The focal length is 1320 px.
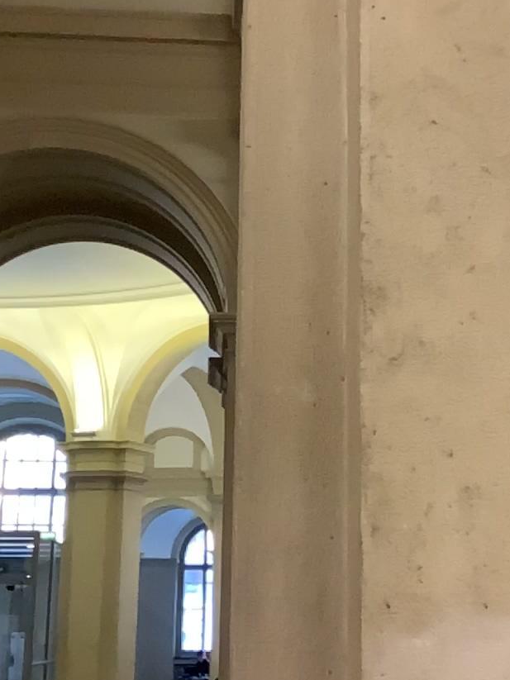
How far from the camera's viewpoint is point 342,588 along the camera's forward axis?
2.12 metres

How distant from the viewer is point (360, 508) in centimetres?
203

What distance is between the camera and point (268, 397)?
7.11ft

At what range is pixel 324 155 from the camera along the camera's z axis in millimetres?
2280

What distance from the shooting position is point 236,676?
2.07 m

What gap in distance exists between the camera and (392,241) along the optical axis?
205cm

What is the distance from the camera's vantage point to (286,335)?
2.20 m

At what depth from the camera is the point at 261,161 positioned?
2.25 meters
